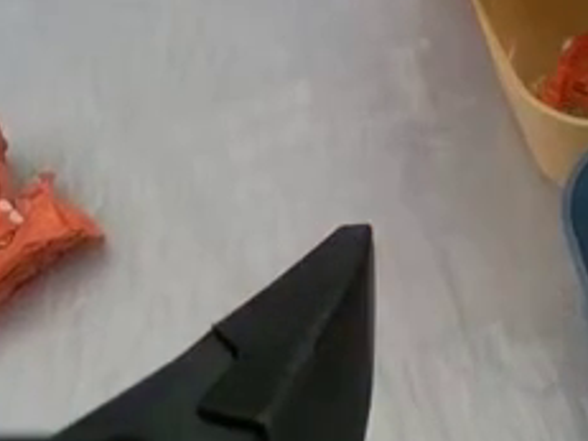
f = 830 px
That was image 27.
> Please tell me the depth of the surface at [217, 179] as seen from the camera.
33.0 cm.
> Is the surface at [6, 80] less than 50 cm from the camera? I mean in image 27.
Yes.
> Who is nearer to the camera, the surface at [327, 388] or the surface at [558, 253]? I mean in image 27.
The surface at [327, 388].
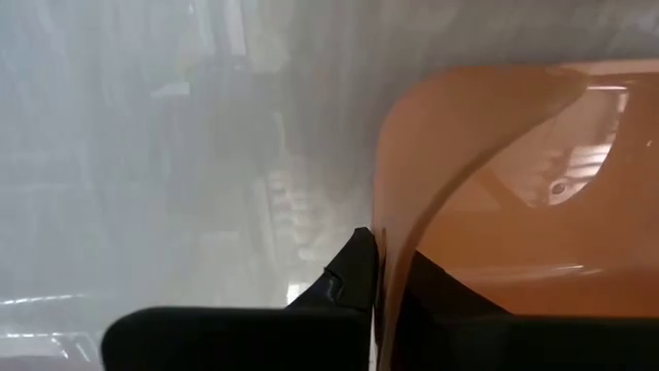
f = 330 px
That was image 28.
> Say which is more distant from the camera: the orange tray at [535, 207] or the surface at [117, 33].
The orange tray at [535, 207].
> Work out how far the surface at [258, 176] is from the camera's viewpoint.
12.3 cm.
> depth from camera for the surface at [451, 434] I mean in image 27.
25.6 cm.
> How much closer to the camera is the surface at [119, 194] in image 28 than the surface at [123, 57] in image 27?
25.4 cm.
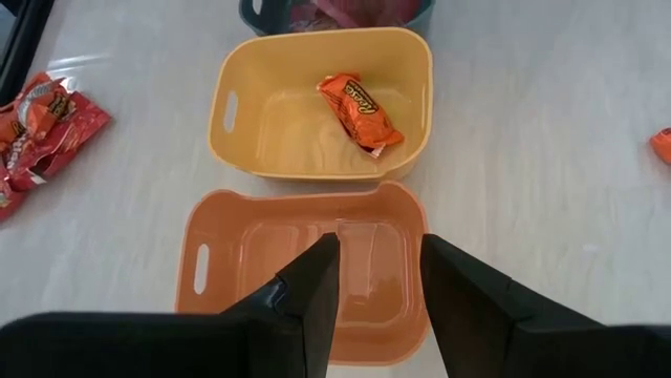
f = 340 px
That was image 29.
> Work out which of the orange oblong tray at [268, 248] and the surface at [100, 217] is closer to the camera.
The orange oblong tray at [268, 248].
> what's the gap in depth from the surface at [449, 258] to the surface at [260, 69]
19.2 cm.
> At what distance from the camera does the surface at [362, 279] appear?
24.6 cm.
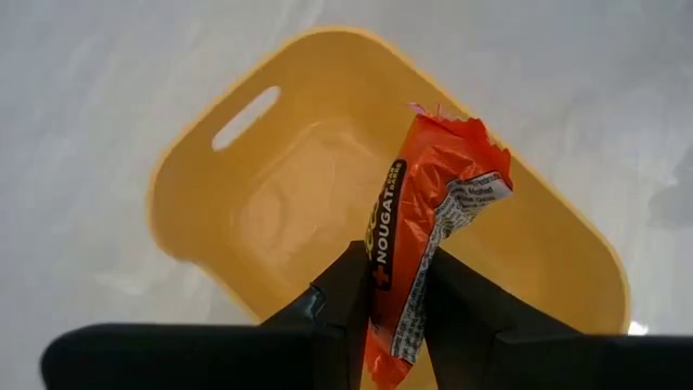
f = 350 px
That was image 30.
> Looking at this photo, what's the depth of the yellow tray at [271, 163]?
16.9 cm.
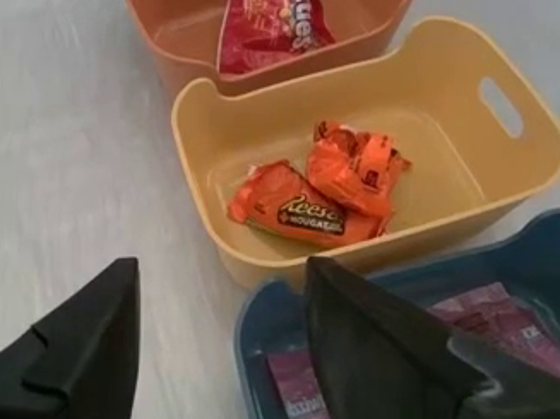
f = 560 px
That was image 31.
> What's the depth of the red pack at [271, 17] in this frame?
32.9 cm.
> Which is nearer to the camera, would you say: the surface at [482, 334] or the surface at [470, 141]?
The surface at [482, 334].
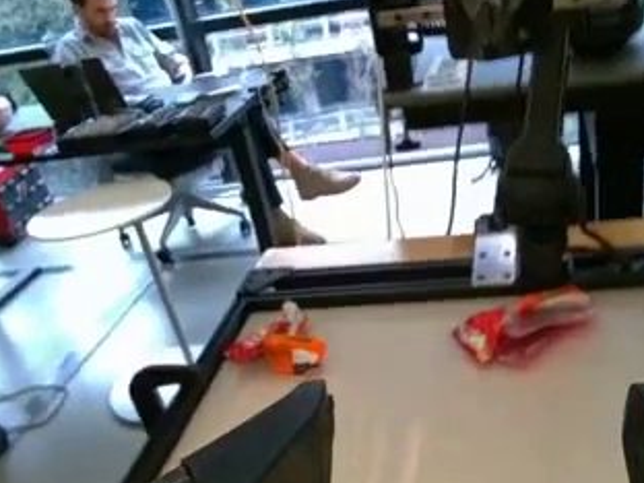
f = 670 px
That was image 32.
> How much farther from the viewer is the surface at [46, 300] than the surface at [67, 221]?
122.3 cm.
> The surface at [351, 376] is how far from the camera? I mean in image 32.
68.1 cm.
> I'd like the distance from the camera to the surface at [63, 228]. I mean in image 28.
13.1 cm.
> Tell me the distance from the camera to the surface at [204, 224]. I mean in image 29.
23.4 cm.
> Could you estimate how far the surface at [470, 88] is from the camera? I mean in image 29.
27.5 cm.
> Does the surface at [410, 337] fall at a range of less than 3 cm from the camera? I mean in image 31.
No.
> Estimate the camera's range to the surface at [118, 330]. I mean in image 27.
30.8 cm.
